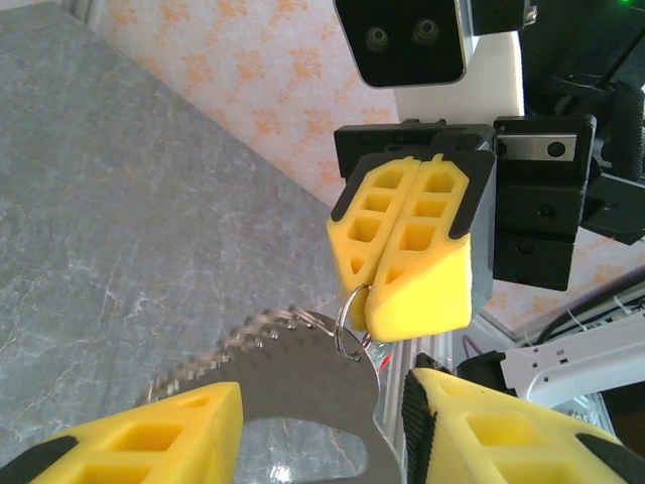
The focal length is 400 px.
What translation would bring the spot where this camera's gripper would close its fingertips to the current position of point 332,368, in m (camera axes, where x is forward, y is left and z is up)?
(0.033, -0.003, -0.005)

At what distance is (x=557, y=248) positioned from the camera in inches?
6.05

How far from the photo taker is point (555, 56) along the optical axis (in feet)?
0.604

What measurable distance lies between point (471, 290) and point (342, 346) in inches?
1.72

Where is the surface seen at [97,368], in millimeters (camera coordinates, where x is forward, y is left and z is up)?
(351, 197, -112)

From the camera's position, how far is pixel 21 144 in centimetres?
43.0

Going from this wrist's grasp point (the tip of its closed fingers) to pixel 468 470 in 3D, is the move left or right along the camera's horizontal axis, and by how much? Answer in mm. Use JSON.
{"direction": "right", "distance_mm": 20}

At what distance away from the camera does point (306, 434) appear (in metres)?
0.434

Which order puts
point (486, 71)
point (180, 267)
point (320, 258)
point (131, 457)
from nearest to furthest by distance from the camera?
point (131, 457) < point (486, 71) < point (180, 267) < point (320, 258)

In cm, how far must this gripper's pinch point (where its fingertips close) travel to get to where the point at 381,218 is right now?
6.2

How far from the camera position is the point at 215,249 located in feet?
1.659

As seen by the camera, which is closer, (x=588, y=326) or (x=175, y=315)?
(x=175, y=315)

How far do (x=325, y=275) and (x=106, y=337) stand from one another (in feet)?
1.031

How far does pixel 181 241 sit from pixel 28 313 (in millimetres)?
176

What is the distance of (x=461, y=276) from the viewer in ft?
0.390

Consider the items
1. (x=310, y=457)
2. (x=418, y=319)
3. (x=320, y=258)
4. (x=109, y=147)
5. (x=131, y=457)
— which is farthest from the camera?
(x=320, y=258)

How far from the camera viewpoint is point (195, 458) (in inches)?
2.44

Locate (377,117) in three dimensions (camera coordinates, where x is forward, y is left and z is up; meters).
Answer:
(0.636, -0.096, 0.201)

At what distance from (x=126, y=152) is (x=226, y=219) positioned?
0.152 m

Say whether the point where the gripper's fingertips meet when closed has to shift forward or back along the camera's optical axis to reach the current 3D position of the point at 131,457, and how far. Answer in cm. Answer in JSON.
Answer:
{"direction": "back", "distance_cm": 3.4}

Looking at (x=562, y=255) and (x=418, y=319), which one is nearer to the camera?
(x=418, y=319)

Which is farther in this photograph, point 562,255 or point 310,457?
point 310,457

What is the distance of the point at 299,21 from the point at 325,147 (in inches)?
7.81

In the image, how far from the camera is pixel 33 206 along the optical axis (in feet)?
1.310

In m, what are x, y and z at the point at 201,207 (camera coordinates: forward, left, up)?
(0.533, 0.157, 0.048)

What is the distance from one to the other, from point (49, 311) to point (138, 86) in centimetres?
38.5

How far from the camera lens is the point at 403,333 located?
0.397ft
